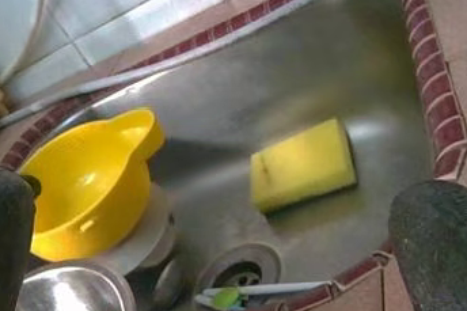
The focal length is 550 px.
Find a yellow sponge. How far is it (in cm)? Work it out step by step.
Location: (308, 166)
Opposite edges: (251, 181), (349, 149)
Size in pixels = sqrt((349 - 251)**2 + (181 - 149)**2) = 103 px
True size ~ 9.7 cm
Distance from the camera = focal length * true size / size in pixels = 550 * 9.7 / 103 = 51.8 cm
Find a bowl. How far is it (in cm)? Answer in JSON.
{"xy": [91, 170], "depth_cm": 41.4}
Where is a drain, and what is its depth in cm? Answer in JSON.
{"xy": [245, 265], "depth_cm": 49.9}
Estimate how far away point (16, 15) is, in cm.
64.7
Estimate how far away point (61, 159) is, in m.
0.417
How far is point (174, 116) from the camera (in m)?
0.567
